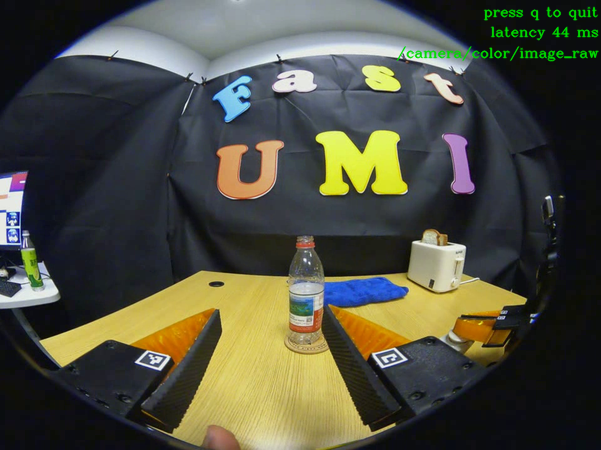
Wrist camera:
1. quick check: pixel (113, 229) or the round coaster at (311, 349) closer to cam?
The round coaster at (311, 349)
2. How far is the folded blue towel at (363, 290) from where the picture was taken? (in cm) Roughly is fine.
48 cm
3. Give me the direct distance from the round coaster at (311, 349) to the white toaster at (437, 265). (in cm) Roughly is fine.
42 cm
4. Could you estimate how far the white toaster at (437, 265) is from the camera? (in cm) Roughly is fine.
45 cm
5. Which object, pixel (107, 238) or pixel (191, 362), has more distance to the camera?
Pixel (107, 238)
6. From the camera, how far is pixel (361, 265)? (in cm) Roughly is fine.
68 cm
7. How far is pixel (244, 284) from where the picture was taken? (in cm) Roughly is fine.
58 cm
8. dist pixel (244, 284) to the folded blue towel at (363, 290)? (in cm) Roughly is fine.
36 cm
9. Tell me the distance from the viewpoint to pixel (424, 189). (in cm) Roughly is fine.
65 cm
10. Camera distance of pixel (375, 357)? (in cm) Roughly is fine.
7 cm
